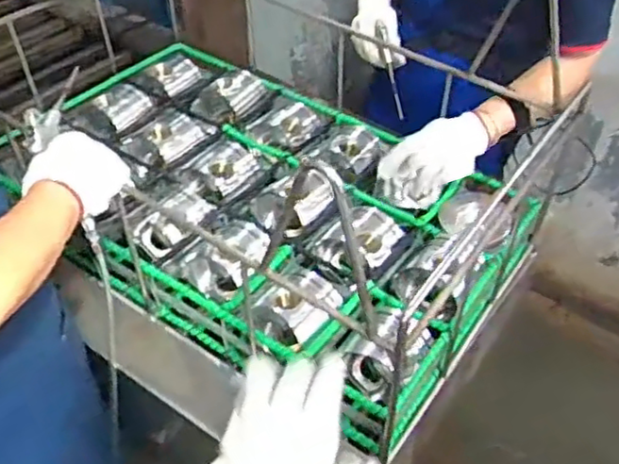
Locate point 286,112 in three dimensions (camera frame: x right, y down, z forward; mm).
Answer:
(-38, -206, 1115)

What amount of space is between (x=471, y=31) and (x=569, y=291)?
1.090 m

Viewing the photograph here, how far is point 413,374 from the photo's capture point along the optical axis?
79.0 cm

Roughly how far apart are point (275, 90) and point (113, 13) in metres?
0.492

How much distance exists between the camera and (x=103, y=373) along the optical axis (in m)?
0.864

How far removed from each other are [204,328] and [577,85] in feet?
2.035

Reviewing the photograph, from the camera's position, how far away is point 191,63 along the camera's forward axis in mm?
1253

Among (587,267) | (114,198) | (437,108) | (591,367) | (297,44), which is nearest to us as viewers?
(114,198)

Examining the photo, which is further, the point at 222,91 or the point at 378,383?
the point at 222,91

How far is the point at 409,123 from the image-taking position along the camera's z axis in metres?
1.107

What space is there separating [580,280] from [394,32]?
3.366 feet

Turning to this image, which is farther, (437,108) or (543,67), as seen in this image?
(437,108)

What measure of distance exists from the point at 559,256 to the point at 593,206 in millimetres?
286

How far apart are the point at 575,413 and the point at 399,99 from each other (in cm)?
96.4

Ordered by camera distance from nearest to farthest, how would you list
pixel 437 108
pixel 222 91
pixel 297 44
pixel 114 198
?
pixel 114 198
pixel 437 108
pixel 222 91
pixel 297 44

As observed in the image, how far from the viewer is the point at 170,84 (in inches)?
48.14

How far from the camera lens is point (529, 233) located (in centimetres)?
104.6

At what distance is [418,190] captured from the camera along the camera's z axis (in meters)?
0.972

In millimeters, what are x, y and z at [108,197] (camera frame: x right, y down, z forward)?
(-238, -40, 782)

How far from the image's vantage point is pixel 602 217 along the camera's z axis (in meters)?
1.553

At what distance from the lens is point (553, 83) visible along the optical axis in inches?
34.42

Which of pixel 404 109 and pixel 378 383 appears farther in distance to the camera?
pixel 404 109

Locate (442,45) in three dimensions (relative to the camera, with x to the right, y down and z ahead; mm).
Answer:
(225, -314, 1066)
